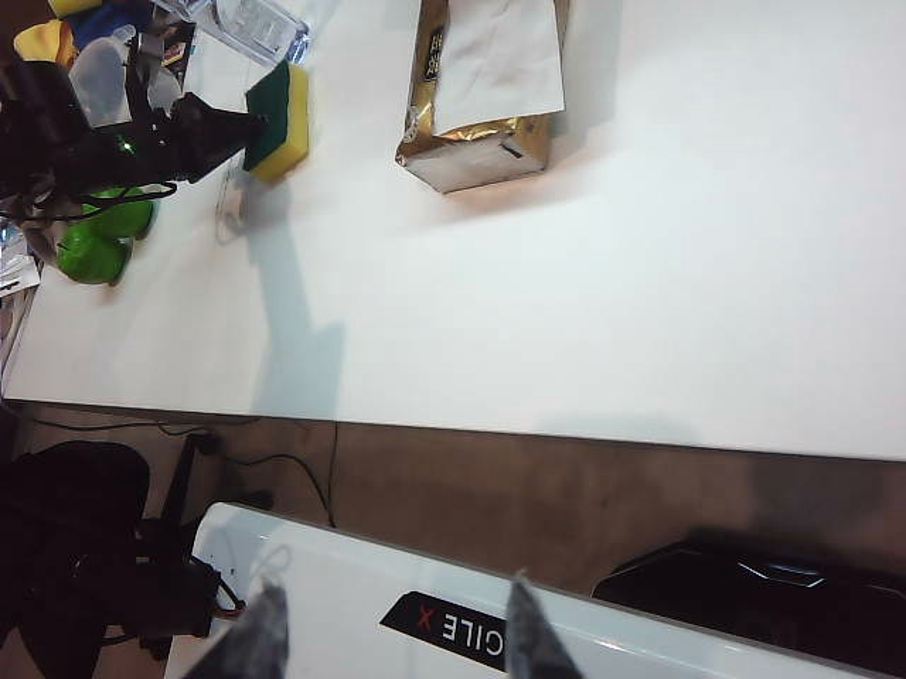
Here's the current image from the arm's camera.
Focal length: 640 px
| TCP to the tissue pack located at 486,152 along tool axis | 36 cm |
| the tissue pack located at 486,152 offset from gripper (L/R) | right by 2 cm |
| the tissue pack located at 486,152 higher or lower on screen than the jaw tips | higher |
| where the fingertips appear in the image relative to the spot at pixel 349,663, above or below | above |
